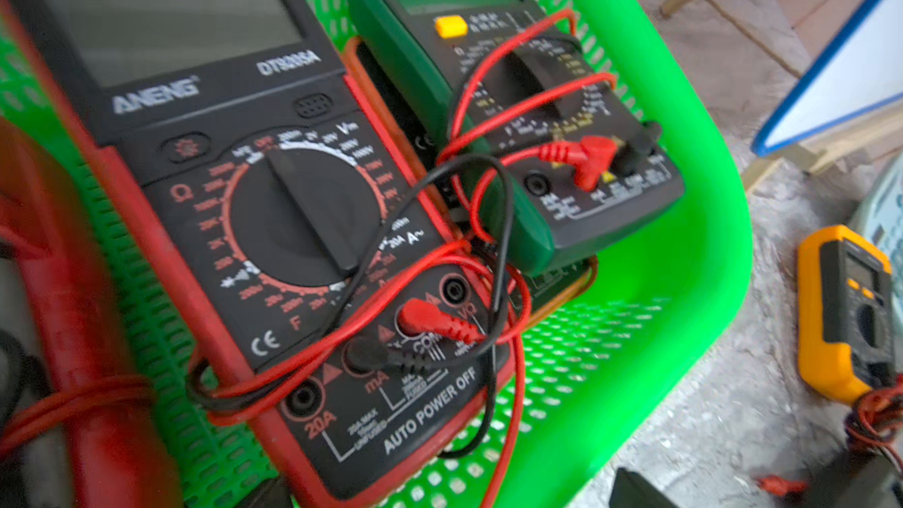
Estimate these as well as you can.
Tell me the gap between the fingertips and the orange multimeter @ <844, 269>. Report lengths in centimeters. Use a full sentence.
The straight-line distance between the gripper tips and the orange multimeter @ <844, 269> is 38.6 cm.
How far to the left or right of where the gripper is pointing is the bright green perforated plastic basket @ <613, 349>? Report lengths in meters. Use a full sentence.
To line the gripper up with the bright green perforated plastic basket @ <613, 349>, it needs to move 0.065 m to the right.
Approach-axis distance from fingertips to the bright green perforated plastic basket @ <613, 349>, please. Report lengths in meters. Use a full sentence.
Projected onto the approach axis, the distance from the fingertips to the bright green perforated plastic basket @ <613, 349> comes to 0.050 m.
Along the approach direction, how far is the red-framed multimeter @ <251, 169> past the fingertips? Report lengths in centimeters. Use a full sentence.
Ignoring sideways offset, the red-framed multimeter @ <251, 169> is ahead of the fingertips along the gripper's pointing direction by 4.1 cm.
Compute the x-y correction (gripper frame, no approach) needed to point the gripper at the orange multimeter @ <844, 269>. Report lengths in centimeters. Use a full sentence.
The sideways and vertical offset from the gripper's axis to the orange multimeter @ <844, 269> is 32.9 cm to the right and 2.3 cm down.
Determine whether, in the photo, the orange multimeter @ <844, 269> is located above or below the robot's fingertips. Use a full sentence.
The orange multimeter @ <844, 269> appears above the robot's fingertips in the photo.
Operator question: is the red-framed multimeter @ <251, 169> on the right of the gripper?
No
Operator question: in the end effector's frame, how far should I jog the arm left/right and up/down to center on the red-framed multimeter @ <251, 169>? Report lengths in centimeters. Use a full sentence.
The sideways and vertical offset from the gripper's axis to the red-framed multimeter @ <251, 169> is 5.8 cm to the left and 7.4 cm up.
